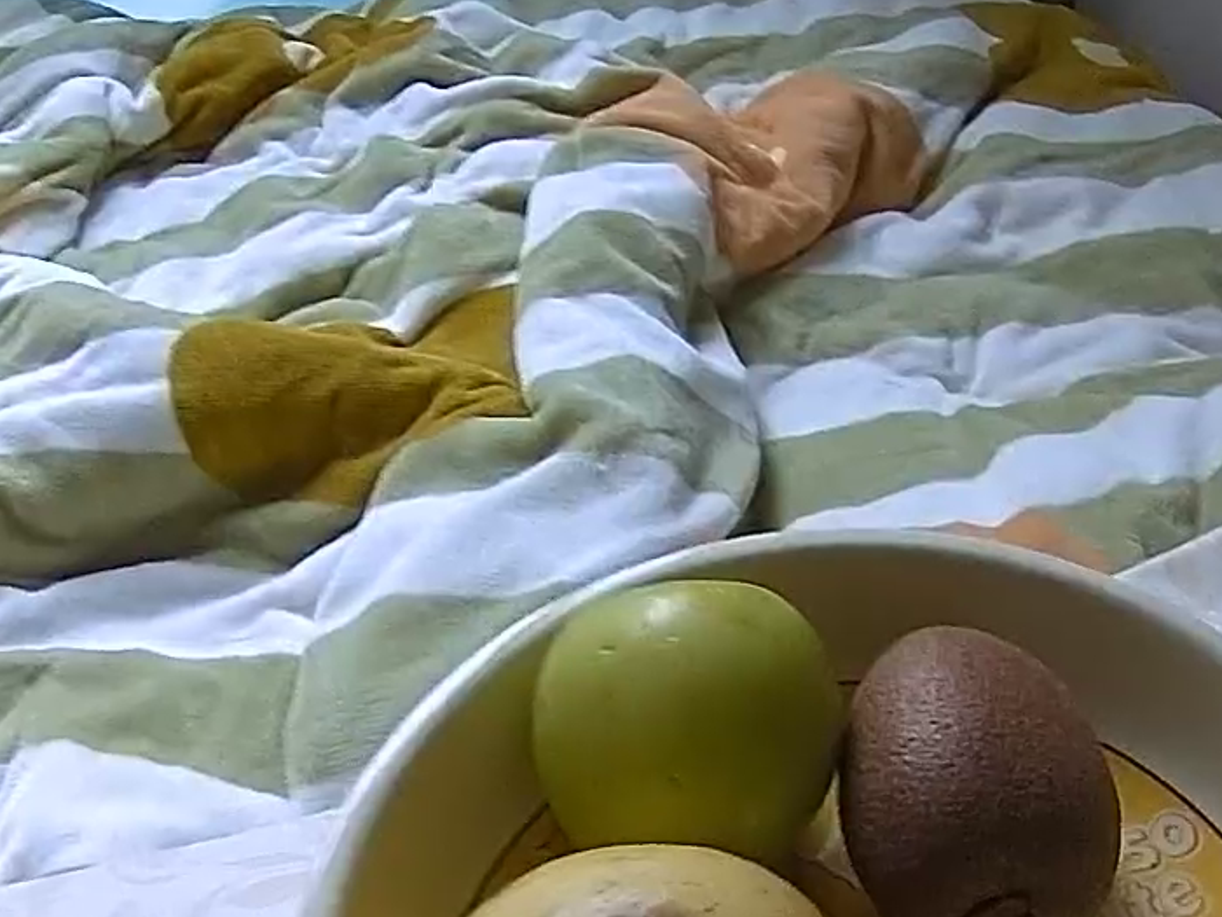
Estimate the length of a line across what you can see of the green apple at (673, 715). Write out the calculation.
Real size ≈ 5.1 cm
Endpoints: (531, 702), (840, 731)
Size in pixels = √((840 − 531)² + (731 − 702)²) = 310 px
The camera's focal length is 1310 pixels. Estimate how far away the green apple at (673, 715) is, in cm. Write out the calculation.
Depth = focal length × real size ÷ size in pixels = 1310 × 5.1 ÷ 310 = 21.6 cm
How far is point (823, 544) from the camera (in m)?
0.255
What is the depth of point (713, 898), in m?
0.165
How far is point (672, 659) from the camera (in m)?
0.209
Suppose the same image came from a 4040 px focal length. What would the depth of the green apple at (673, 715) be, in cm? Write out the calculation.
Depth = focal length × real size ÷ size in pixels = 4040 × 5.1 ÷ 310 = 66.5 cm
